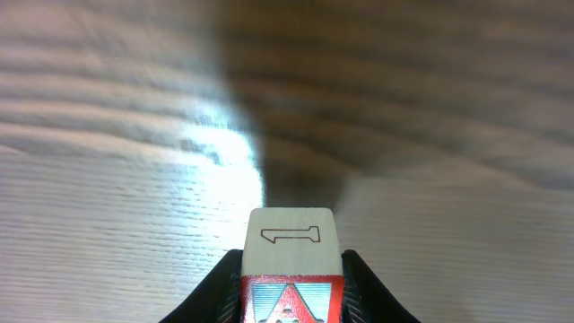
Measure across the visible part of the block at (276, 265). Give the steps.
True span: about 2.8 cm
Edges: (242, 265), (341, 265)
Apparent span = 341 - 242 = 99 px
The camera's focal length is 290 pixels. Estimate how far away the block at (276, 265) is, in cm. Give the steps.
Distance = focal length * true span / apparent span = 290 * 2.8 / 99 = 8.2 cm
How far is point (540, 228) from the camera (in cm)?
13.3
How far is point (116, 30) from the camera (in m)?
0.093
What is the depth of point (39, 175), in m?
0.118
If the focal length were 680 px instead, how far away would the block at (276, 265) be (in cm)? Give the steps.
Distance = focal length * true span / apparent span = 680 * 2.8 / 99 = 19.2 cm
